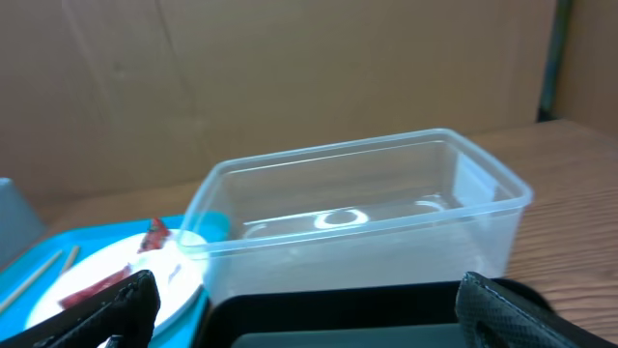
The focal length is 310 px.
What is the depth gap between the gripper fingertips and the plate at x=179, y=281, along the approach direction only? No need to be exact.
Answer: About 8 inches.
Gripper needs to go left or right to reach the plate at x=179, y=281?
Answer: Left.
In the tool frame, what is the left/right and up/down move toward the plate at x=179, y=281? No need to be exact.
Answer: 6 inches left; 7 inches down.
